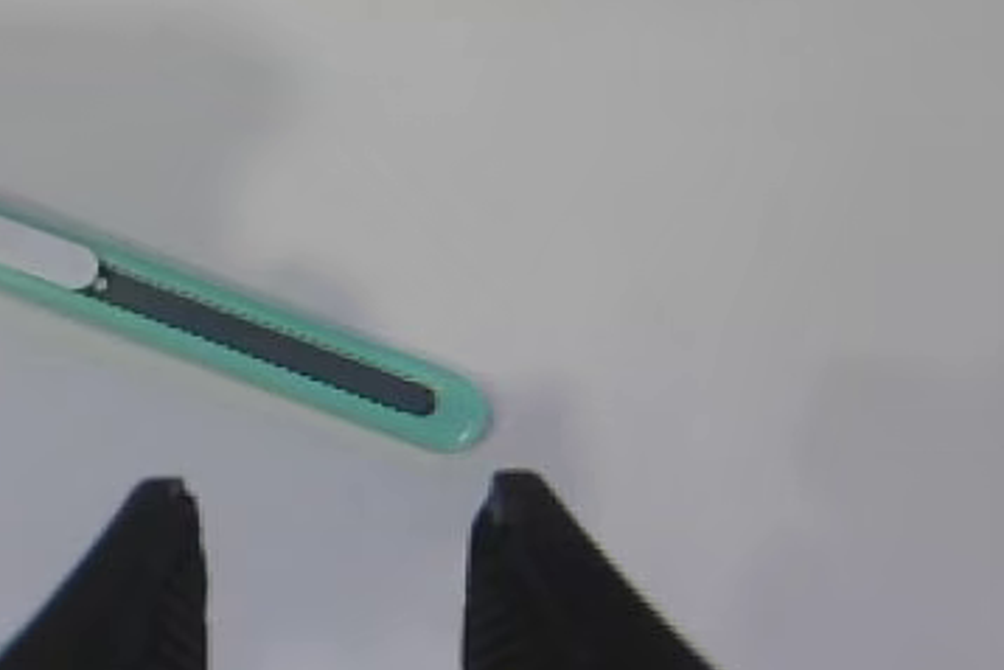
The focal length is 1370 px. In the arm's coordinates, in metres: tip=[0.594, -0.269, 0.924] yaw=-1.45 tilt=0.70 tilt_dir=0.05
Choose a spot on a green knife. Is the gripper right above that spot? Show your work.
Green knife: pixel (175, 312)
Spot straight below the gripper: (269, 569)
Offset right in the picture ≈ -0.018 m
Offset up in the picture ≈ 0.049 m
Picture right, in the arm's axes = (cos(yaw), sin(yaw)) = (cos(-1.45), sin(-1.45)) = (0.121, -0.993)
Picture up, in the arm's axes = (-sin(yaw), cos(yaw)) = (0.993, 0.121)
Move = offset right * picture right + offset up * picture up = -0.018 * (0.121, -0.993) + 0.049 * (0.993, 0.121) = (0.046, 0.024) m
New position = tip + move = (0.594, -0.269) + (0.046, 0.024) = (0.640, -0.245) m
Distance to move = sqrt(0.046^2 + 0.024^2) = 0.052 m
Lined up (within 0.02 m)? 0.052 >= 0.02, so no
